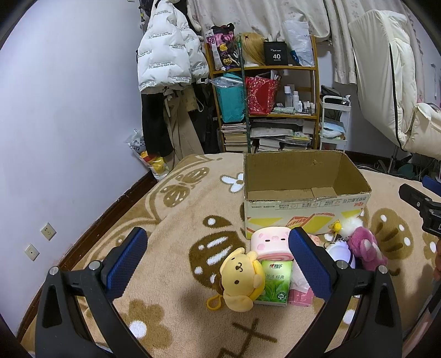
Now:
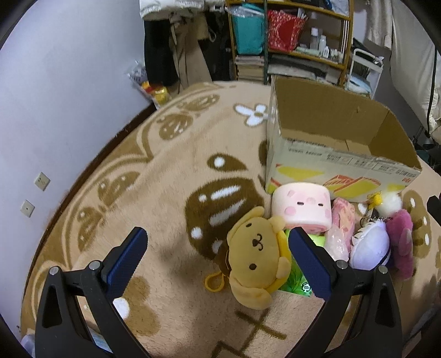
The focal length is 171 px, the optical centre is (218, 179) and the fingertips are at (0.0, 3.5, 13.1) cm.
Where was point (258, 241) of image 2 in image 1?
[239, 266]
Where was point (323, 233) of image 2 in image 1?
[290, 258]
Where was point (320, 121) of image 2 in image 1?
[286, 179]
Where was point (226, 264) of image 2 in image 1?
[220, 287]
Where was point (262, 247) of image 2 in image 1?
[242, 270]
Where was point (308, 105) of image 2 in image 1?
[272, 170]
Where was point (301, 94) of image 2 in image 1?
[265, 164]
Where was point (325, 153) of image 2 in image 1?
[277, 205]
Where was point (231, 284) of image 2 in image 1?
[225, 299]
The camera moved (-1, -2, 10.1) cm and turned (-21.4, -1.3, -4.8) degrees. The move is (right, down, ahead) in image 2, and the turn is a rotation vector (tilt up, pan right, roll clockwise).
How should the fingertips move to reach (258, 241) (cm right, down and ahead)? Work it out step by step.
Same point in image 1: (239, 266)
Lens distortion: too large to triangulate
Depth by eye ≈ 15.5 cm
Right of the camera ≈ 3.9 cm
Down from the camera ≈ 6.0 cm
Offset = (right, down, depth) - fingertips = (3.9, 6.0, 15.5) - (0.0, 3.5, 13.1) = (3.9, 2.5, 2.4) cm
Between the fingers? no
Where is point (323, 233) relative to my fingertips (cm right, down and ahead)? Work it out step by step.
Same point in image 1: (290, 258)
Lens distortion: too large to triangulate
Depth by eye ≈ 17.7 cm
Right of the camera ≈ 13.2 cm
Down from the camera ≈ 6.8 cm
Offset = (right, down, depth) - fingertips = (13.2, 6.8, 17.7) - (0.0, 3.5, 13.1) = (13.2, 3.3, 4.6) cm
Between the fingers? no
